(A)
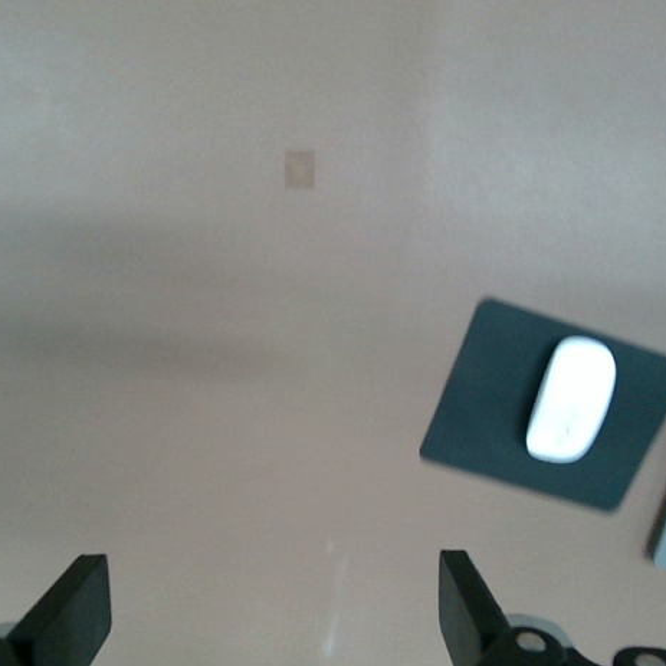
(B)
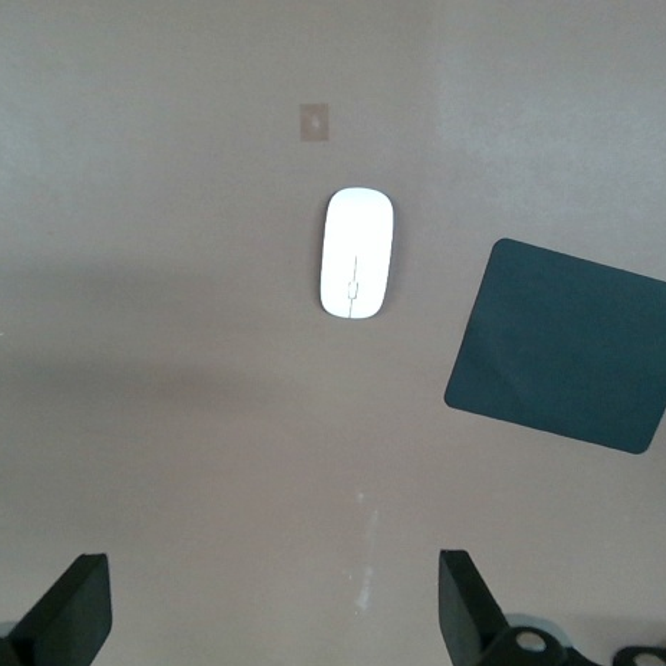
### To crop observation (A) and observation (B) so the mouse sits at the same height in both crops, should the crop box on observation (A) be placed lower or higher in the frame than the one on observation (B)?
lower

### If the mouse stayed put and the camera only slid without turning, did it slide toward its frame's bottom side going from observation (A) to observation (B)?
yes

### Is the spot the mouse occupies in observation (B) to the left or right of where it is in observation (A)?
left

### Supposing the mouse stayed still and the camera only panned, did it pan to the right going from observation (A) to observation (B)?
yes

